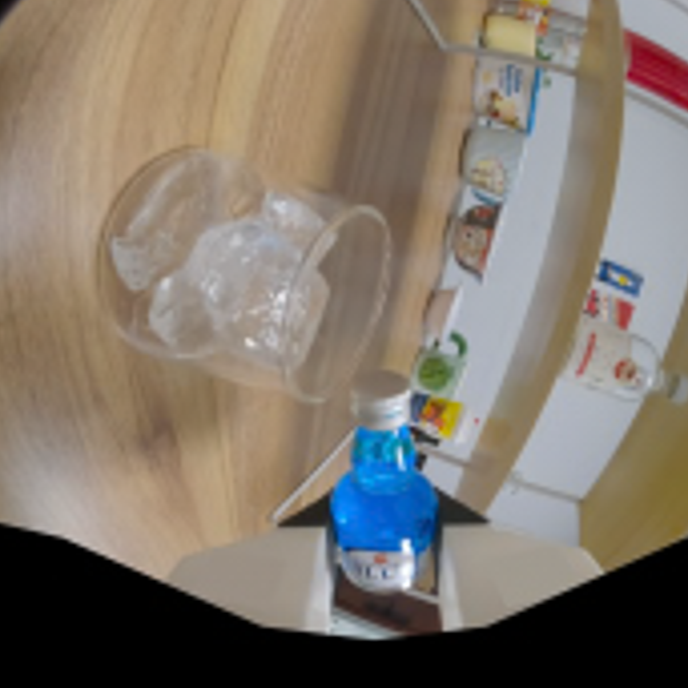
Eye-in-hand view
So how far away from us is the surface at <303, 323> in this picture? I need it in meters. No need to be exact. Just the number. 0.13
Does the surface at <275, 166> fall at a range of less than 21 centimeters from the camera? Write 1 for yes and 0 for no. 1
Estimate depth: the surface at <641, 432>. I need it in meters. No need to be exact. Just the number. 0.26
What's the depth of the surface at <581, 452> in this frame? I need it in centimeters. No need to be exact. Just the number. 186
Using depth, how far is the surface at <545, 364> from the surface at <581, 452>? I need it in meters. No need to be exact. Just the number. 2.37
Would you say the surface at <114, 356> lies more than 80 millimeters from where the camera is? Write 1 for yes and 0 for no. 1
